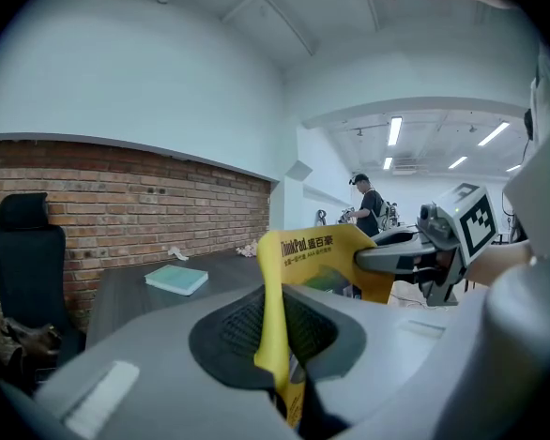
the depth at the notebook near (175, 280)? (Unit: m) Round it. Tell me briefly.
It's 0.5 meters away.

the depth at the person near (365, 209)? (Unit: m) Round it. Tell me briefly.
It's 1.7 meters away.

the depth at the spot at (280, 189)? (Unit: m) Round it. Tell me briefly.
It's 1.5 meters away.

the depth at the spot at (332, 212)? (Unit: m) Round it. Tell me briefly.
It's 3.7 meters away.

